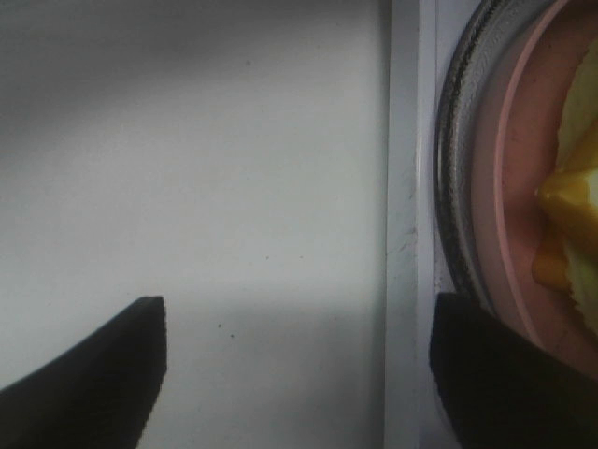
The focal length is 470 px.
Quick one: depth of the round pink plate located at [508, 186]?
204 millimetres
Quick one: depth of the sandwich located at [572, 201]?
160 millimetres
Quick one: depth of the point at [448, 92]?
208 millimetres
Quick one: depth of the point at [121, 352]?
91 millimetres
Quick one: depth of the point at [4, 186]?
206 millimetres
